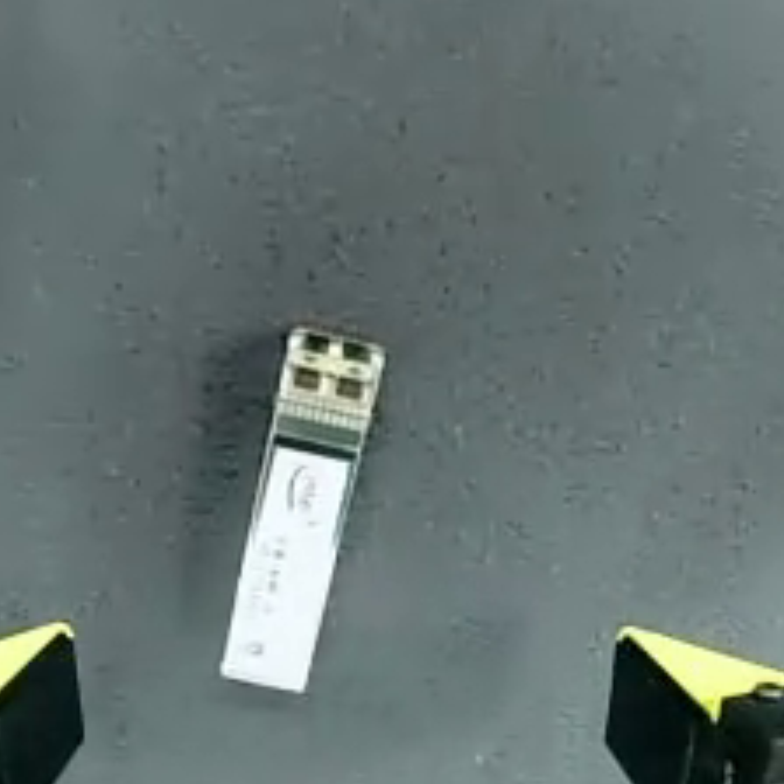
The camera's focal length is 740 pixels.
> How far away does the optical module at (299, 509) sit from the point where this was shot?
That's 11 centimetres.
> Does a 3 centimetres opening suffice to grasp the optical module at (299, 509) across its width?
Yes
